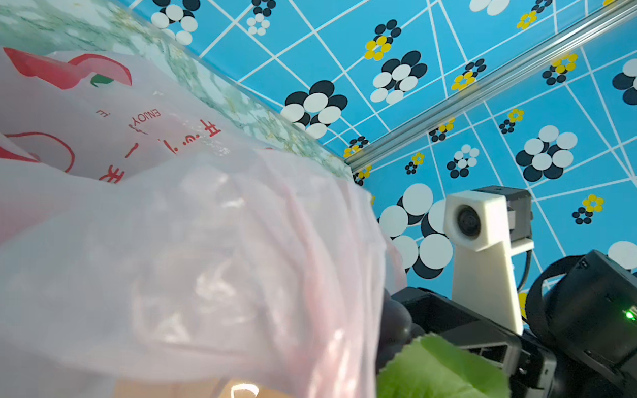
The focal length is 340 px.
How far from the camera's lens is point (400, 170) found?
89.5 centimetres

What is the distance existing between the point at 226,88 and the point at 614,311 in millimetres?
553

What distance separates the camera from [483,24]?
66.7 cm

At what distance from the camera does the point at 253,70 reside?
0.637 meters

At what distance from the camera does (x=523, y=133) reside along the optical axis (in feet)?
2.465

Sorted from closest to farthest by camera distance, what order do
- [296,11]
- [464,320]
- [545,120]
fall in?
[464,320]
[296,11]
[545,120]

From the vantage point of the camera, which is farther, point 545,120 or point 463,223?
point 545,120

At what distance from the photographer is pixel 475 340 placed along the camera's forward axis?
0.204 m

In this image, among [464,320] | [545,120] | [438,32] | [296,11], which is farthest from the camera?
[545,120]

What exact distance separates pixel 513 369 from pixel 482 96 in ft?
2.404

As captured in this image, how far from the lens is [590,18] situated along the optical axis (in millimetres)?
700

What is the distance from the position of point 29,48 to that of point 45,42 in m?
0.021

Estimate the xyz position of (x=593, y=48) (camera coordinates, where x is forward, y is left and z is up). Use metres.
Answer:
(0.711, -0.571, 0.290)

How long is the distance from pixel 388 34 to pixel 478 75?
276mm

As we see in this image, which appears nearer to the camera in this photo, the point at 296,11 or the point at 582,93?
the point at 296,11

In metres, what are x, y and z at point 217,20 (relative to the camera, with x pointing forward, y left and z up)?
(0.540, 0.159, 0.264)

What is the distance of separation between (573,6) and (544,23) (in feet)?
0.180

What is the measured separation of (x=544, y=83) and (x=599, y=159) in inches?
7.60

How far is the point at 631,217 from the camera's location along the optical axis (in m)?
0.619

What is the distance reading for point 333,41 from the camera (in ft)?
2.060

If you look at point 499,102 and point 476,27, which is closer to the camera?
point 476,27

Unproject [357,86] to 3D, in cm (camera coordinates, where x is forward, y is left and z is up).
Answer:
(73.8, -8.6, 22.7)

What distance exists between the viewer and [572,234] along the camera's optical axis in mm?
664
